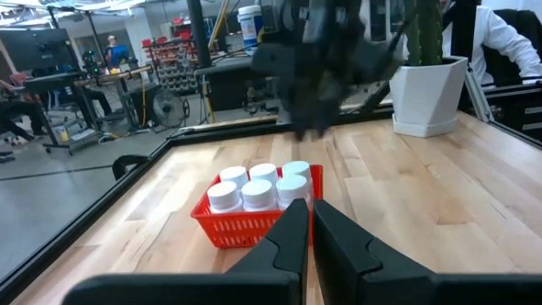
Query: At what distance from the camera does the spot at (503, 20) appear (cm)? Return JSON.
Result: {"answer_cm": 104.1}
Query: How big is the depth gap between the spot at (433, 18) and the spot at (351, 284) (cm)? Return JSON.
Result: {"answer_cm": 45.3}
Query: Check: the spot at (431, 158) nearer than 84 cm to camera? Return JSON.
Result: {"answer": true}
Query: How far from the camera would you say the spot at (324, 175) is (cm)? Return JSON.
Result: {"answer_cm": 47.3}
